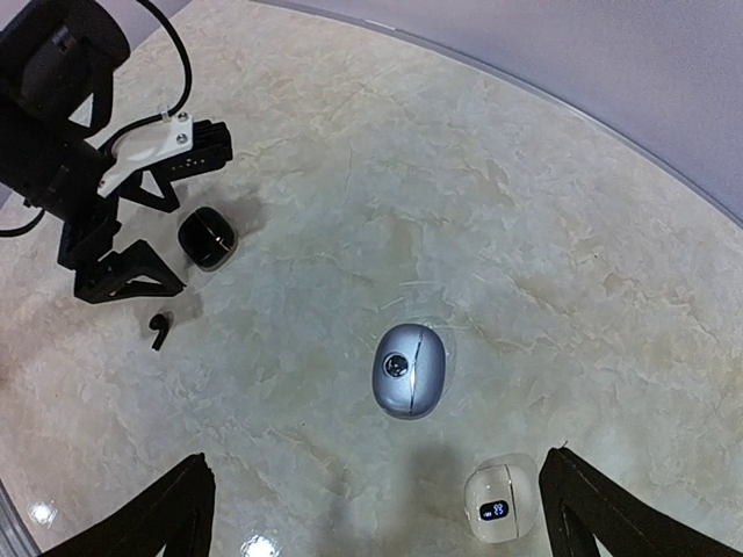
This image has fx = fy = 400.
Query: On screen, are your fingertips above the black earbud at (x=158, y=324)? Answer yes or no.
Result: No.
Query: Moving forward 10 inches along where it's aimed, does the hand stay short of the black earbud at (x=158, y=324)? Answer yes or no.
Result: No.
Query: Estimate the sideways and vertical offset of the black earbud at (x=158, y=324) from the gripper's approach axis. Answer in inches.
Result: Left by 7.3 inches, down by 3.1 inches.
